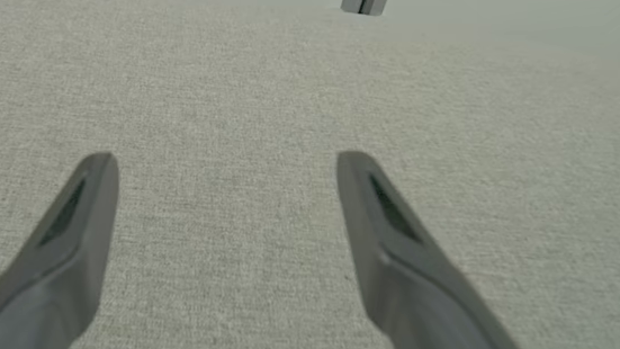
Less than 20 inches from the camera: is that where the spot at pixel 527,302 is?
Yes.
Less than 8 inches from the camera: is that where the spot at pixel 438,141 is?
No.
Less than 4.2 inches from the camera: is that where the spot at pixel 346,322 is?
No.
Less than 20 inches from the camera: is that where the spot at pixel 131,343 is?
Yes.
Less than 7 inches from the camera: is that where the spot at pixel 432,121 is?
No.
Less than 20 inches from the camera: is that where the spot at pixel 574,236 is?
Yes.
